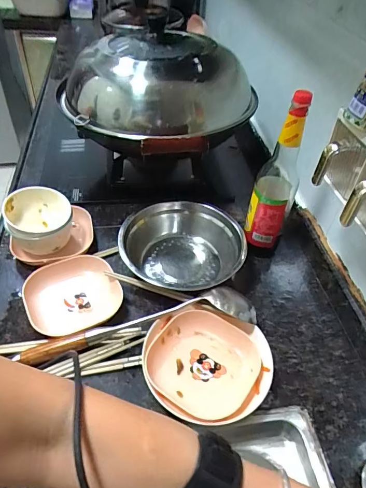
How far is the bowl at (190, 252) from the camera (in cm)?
62.0
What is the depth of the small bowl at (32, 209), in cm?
62.7
